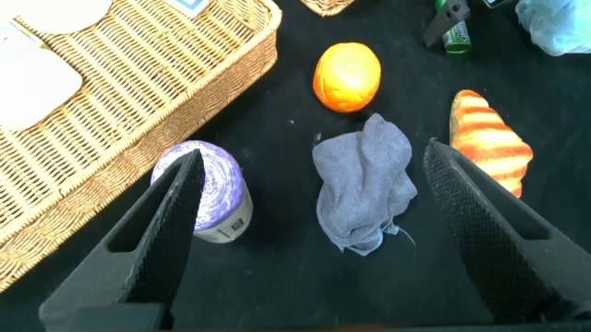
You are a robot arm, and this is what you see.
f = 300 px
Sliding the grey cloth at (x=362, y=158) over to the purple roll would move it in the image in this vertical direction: down.
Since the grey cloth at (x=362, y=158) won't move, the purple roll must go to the right in the image to meet it.
